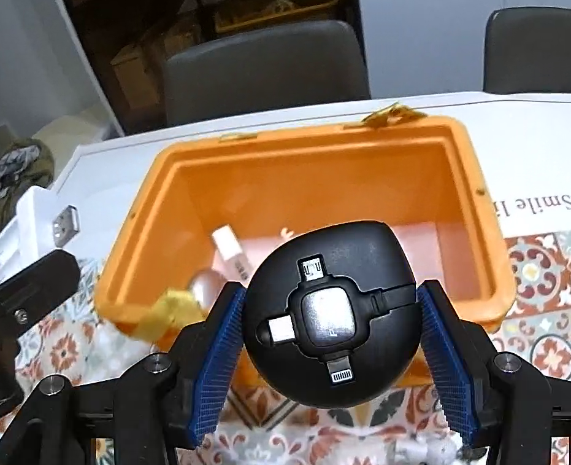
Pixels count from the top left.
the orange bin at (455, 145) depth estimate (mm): 283
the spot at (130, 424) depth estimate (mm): 63
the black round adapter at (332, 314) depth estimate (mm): 101
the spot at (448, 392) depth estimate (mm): 80
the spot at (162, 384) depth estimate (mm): 76
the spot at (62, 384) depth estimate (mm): 72
